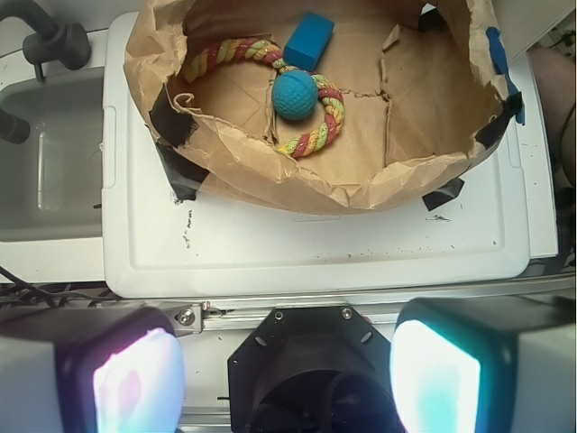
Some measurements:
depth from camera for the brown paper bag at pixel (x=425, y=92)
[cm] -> 27.9 centimetres.
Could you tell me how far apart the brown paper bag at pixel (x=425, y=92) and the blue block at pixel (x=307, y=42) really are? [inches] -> ~4.9 inches
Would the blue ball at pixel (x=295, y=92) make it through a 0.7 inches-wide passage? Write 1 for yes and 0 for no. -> 0
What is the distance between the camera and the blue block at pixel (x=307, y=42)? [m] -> The camera is 0.258 metres from the blue block at pixel (x=307, y=42).
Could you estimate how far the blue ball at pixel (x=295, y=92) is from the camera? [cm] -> Close to 24.1 centimetres.
